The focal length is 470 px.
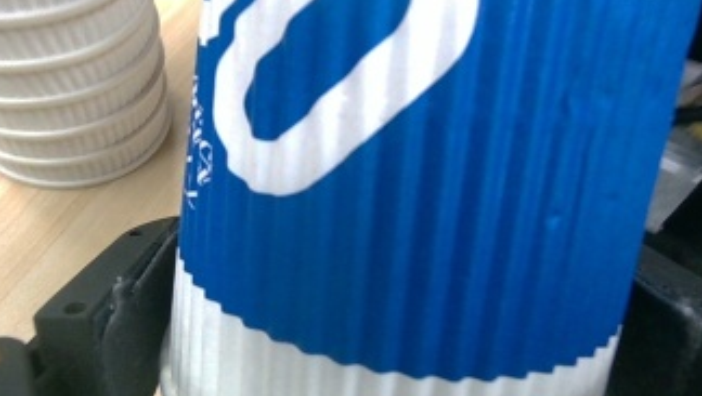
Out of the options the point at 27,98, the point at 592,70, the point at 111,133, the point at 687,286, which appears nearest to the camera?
the point at 592,70

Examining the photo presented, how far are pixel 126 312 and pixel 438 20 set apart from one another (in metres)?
0.057

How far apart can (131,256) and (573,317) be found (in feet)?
0.214

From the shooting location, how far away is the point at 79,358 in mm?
60

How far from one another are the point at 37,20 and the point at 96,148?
57mm

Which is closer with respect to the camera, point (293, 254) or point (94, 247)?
point (293, 254)

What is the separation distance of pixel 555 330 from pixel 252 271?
35 millimetres

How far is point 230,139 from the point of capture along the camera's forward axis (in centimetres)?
5.1

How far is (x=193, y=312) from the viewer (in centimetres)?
6.0

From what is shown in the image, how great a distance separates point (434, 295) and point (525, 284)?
0.033ft

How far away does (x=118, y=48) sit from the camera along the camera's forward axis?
14.5cm

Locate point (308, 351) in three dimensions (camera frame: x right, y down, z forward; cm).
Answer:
(-0.5, 1.7, 5.2)

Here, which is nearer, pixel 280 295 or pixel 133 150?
pixel 280 295

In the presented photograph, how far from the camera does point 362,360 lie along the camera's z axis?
5.1cm

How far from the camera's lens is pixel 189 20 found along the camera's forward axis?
0.242m

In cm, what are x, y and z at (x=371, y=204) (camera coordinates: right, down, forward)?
(0.2, 0.1, 4.8)

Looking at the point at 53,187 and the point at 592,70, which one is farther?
the point at 53,187

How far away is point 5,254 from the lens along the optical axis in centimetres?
15.8

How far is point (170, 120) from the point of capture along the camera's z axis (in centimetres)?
20.2

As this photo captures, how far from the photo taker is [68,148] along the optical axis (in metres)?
0.159

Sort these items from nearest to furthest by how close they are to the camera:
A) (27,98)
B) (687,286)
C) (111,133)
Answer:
(687,286) < (27,98) < (111,133)

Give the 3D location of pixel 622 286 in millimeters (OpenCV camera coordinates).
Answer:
(33, 11, 59)

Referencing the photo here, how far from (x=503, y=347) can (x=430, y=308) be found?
1.0 centimetres
